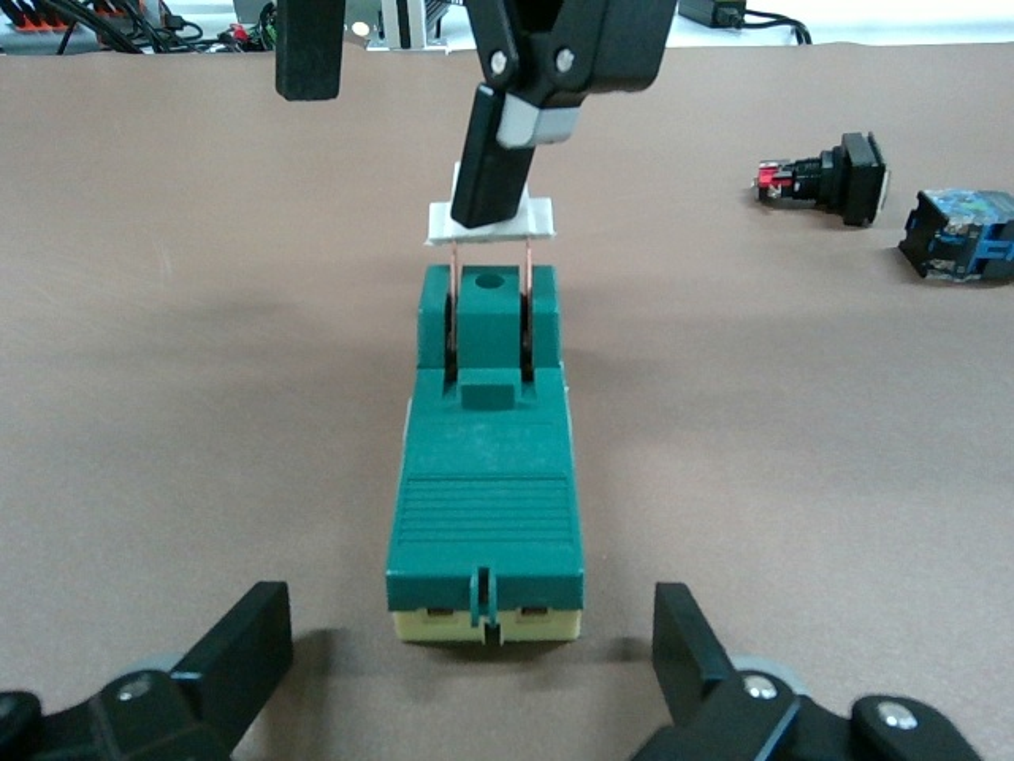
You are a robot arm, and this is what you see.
If I'm looking through this camera, how far away is the dark green block? Answer in centimeters. No need to be exact.
=> 15 cm from the camera.
How wide is the dark green block, for grasping purposes? Answer in centimeters. No need to be exact.
=> About 4 cm across.
What's the biggest dimension of the dark green block? Answer in centimeters. No need to be exact.
=> It's 11 cm long.
